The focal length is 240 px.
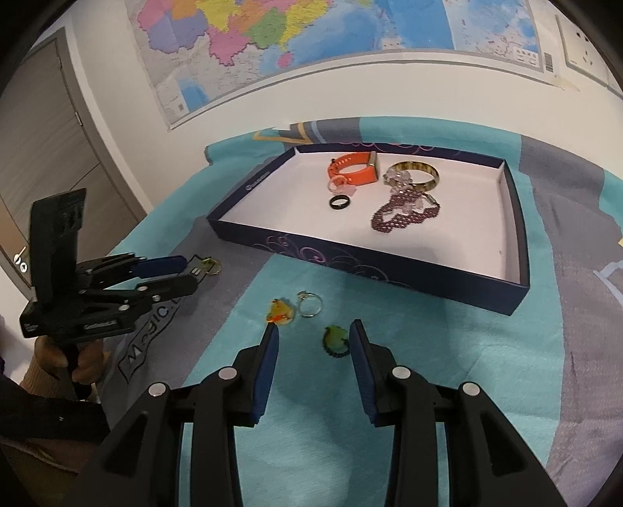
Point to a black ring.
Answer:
[339,202]

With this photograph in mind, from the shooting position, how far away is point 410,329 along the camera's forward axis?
0.138m

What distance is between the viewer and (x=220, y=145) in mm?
507

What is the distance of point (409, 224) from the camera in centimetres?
19.6

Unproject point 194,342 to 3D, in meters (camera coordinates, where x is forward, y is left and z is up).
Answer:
(0.177, 0.100, -0.061)

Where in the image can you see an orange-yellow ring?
[279, 311]

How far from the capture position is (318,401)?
124 millimetres

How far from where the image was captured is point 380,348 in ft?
0.311

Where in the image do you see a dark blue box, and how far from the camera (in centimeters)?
(388,269), 15.2 centimeters

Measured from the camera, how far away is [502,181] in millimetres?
191

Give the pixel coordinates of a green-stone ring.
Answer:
(335, 338)

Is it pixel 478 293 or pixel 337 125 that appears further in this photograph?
pixel 337 125

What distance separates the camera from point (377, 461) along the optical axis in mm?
91

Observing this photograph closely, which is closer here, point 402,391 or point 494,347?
point 402,391

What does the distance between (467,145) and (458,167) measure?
0.079m

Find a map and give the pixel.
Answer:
(311,35)

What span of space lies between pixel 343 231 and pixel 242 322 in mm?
118

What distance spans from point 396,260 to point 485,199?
0.494ft

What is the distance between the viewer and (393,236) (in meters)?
0.193

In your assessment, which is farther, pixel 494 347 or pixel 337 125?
pixel 337 125

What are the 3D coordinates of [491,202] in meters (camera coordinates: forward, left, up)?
(0.187, -0.183, 0.069)

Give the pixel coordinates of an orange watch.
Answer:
[352,168]

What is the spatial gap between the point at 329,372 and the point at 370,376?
6.2 centimetres
